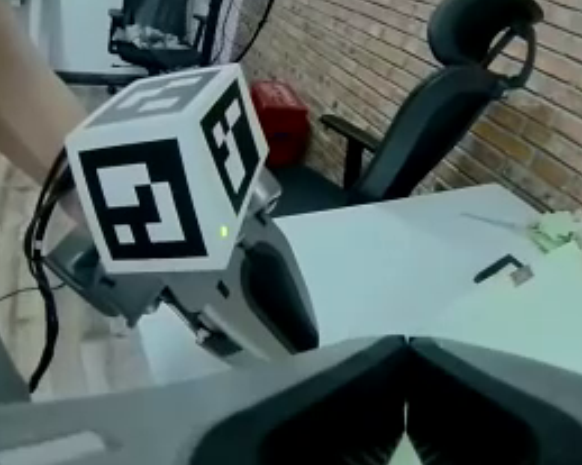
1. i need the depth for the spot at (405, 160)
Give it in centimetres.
47.7 cm
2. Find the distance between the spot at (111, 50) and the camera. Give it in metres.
2.039 m
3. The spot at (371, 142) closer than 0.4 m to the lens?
No
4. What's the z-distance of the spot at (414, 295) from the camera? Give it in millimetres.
403 mm
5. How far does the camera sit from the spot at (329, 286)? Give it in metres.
0.400 m
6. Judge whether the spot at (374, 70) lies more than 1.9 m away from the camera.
No
